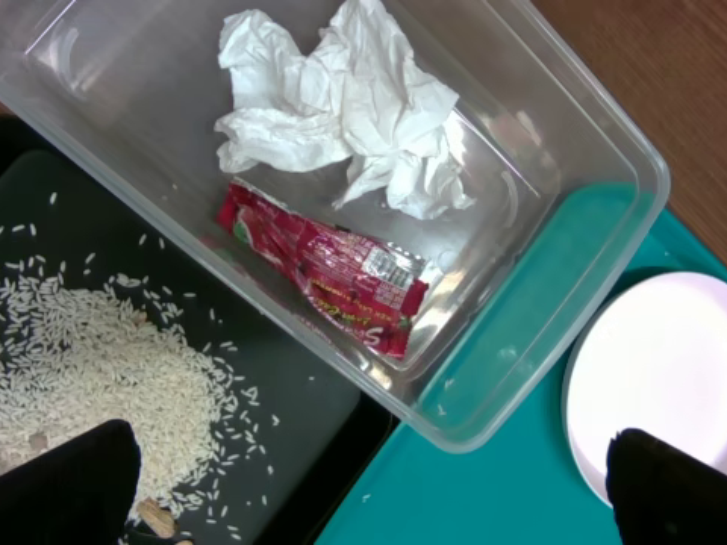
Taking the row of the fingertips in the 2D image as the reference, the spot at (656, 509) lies below it.
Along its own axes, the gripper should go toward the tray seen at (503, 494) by 3.6in right and 9.0in down.
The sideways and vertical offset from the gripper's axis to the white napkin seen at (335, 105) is 0.8in left and 1.5in up.
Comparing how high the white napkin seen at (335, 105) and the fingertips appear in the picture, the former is higher.
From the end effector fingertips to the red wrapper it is 8.4in.
